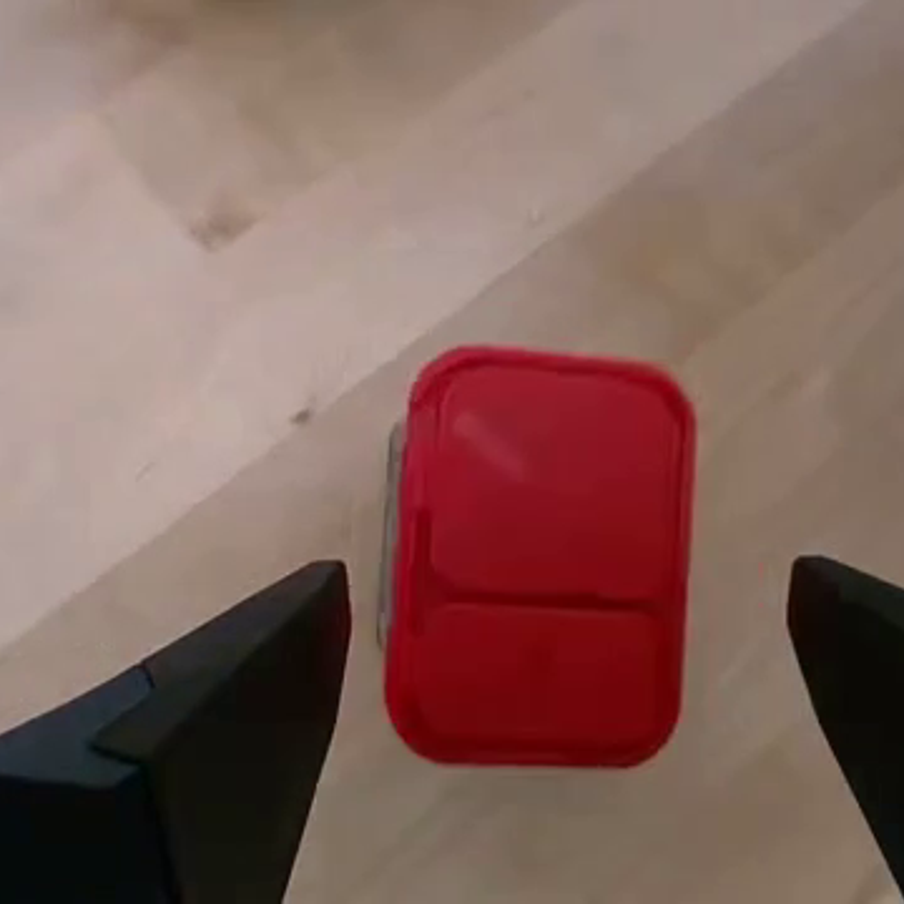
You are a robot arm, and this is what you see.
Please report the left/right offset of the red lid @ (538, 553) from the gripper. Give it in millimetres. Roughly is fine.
2mm left
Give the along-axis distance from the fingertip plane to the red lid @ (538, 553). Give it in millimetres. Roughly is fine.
17mm
